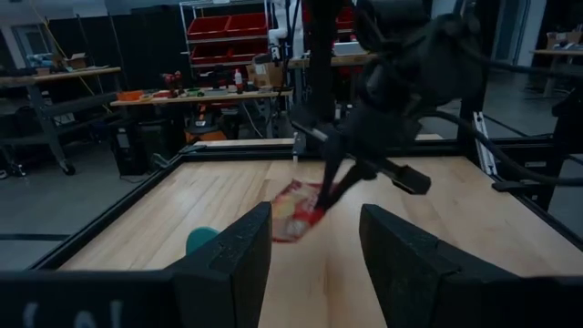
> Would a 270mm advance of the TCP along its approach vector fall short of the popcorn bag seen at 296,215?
Nope.
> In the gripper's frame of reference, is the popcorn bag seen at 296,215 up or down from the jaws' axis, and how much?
Down by 118mm.
